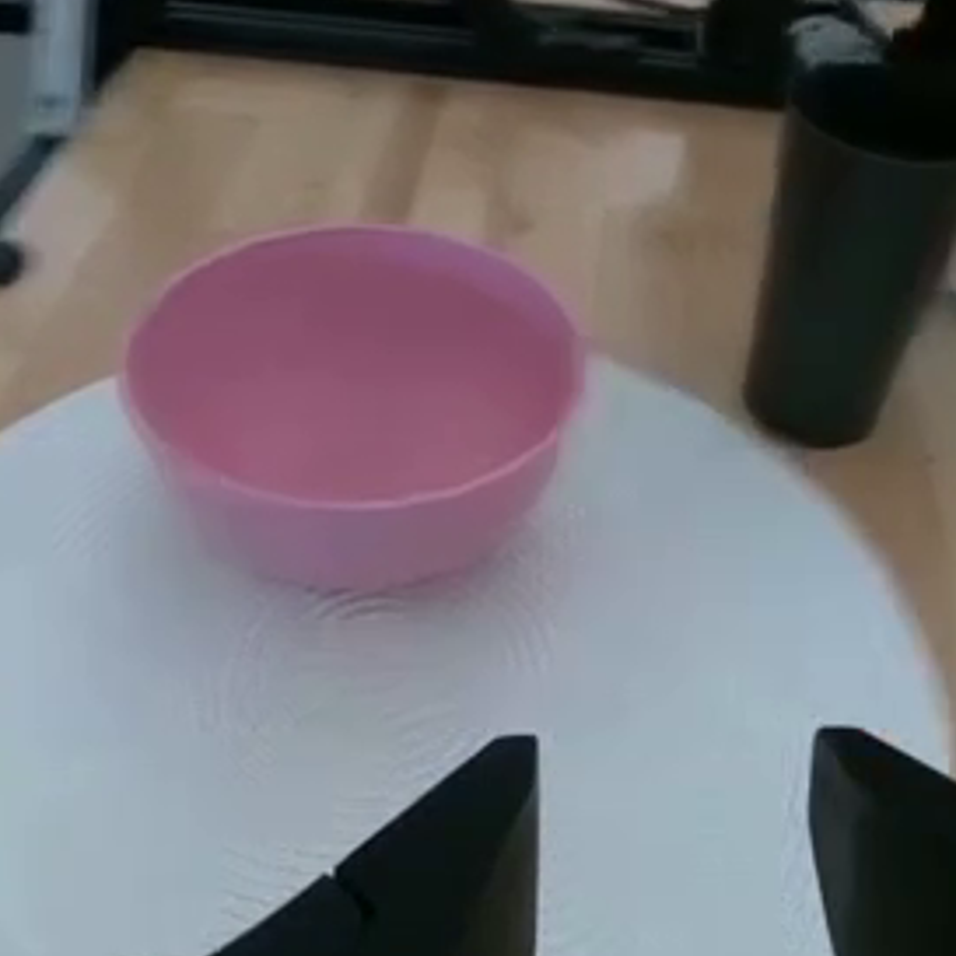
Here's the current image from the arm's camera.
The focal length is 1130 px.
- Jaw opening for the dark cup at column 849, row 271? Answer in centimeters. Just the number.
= 6.3
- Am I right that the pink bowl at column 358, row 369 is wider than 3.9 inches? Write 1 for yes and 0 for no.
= 1
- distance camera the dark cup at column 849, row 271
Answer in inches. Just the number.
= 16.0
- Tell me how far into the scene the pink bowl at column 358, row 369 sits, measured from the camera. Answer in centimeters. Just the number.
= 42.7
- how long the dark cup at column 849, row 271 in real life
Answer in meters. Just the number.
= 0.138
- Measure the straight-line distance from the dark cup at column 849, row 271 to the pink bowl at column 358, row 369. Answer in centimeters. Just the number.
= 18.4
